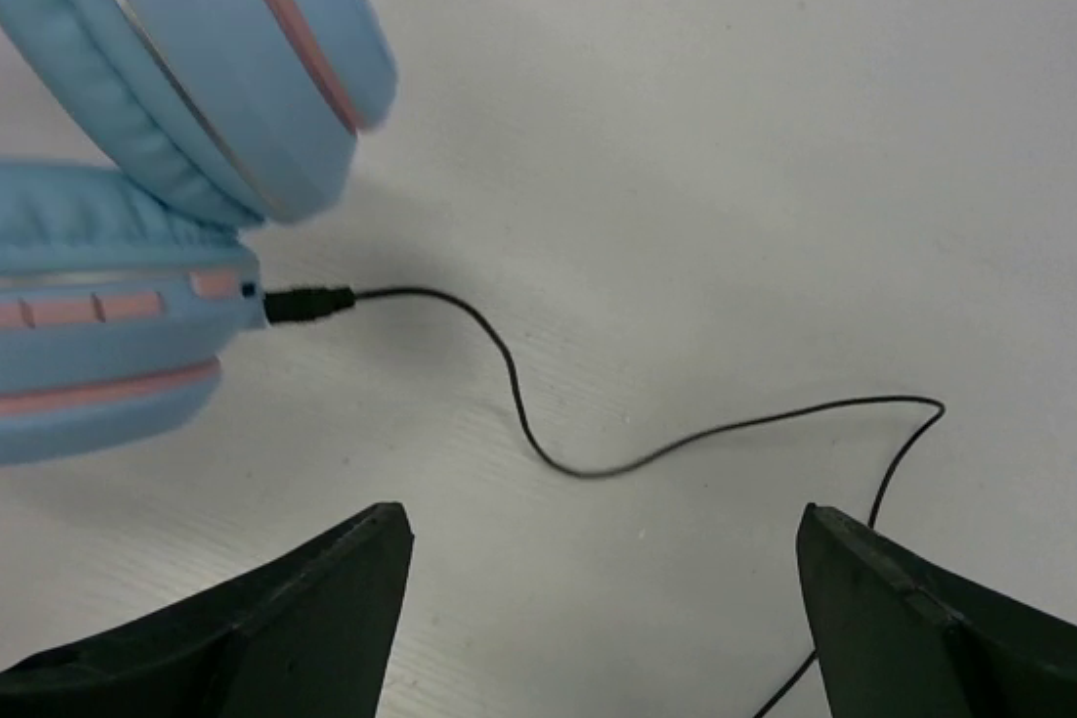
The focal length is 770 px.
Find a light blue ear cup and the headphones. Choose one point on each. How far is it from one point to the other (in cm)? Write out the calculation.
Light blue ear cup: at (79, 235), depth ≈ 15.4 cm
Headphones: at (225, 73), depth ≈ 14.7 cm
Difference in the image plane ≈ 4.5 cm
Depth difference = 15.4 - 14.7 = 0.7 cm
Straight-line distance = √(difference in the image plane² + depth difference²) = √(4.5² + 0.7²) = 4.6 cm
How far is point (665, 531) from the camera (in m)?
0.338
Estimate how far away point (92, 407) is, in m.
0.162
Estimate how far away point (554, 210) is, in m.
0.345
